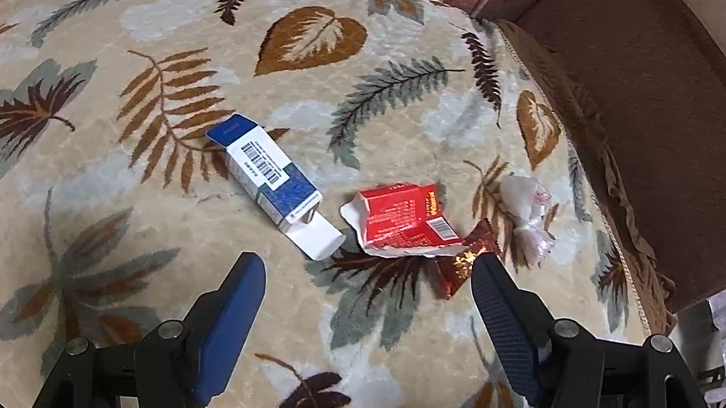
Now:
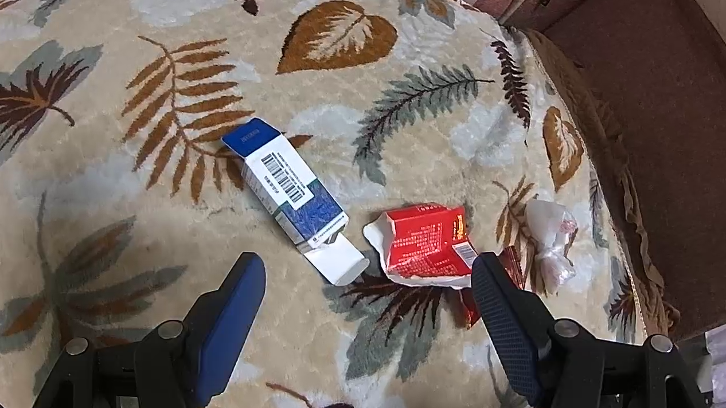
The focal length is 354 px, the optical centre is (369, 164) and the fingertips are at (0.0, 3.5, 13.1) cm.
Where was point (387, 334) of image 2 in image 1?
[368, 305]
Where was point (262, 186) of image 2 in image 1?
[243, 172]
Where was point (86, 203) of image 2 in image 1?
[88, 198]
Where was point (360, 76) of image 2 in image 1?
[333, 73]
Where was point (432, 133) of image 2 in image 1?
[403, 120]
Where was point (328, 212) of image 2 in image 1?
[303, 191]
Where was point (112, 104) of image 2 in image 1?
[107, 111]
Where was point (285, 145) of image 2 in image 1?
[263, 135]
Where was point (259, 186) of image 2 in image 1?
[241, 173]
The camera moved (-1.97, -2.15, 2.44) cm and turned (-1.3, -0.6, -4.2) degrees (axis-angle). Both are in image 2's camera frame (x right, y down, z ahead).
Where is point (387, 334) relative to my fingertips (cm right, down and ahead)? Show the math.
Same point in image 1: (368, 305)
Lens distortion: too large to triangulate
Estimated depth ≈ 24.2 cm
Right of the camera ≈ 1.4 cm
Down from the camera ≈ 12.7 cm
Offset = (right, down, depth) − fingertips = (1.4, 12.7, 24.2) − (0.0, 3.5, 13.1) = (1.4, 9.2, 11.1) cm
If I closed now, would that point be between the fingertips? no
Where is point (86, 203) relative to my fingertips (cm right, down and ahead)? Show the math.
Same point in image 1: (88, 198)
Lens distortion: too large to triangulate
Estimated depth ≈ 18.0 cm
Right of the camera ≈ -18.9 cm
Down from the camera ≈ 2.6 cm
Offset = (right, down, depth) − fingertips = (-18.9, 2.6, 18.0) − (0.0, 3.5, 13.1) = (-18.9, -0.9, 4.9) cm
If I closed now, would that point be between the fingertips? no
